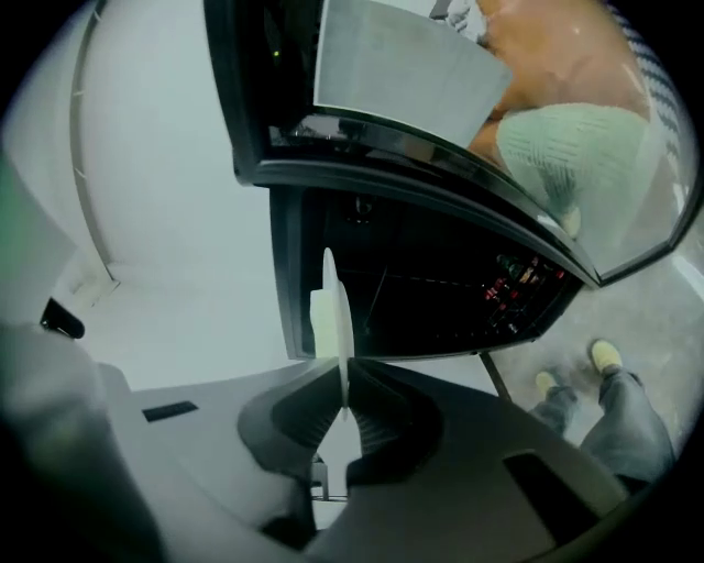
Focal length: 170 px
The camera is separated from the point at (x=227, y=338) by 26 inches.
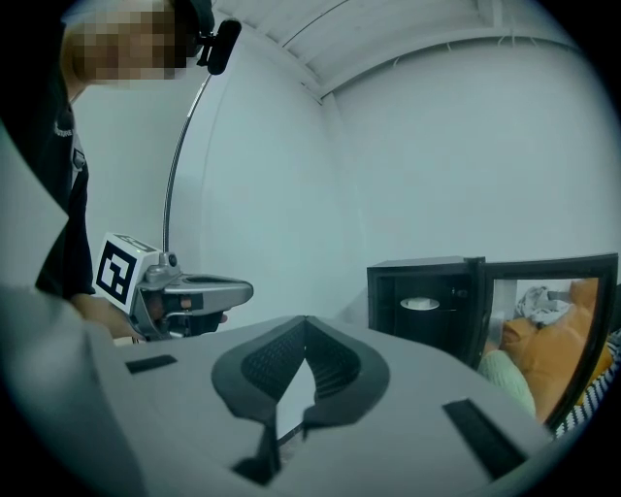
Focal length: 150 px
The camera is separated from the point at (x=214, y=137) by 20 inches.
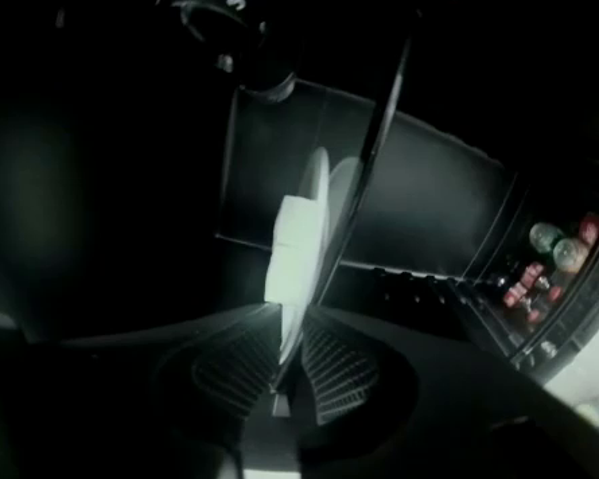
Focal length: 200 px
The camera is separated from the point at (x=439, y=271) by 17 inches.
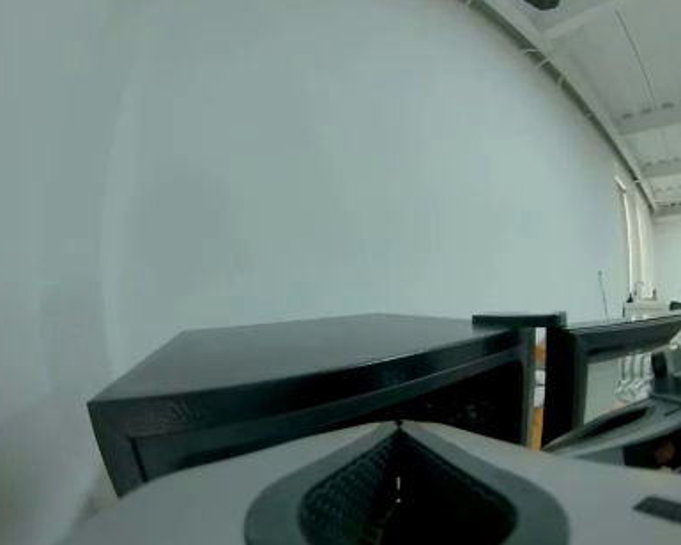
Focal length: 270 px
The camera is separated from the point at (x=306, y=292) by 27 inches.
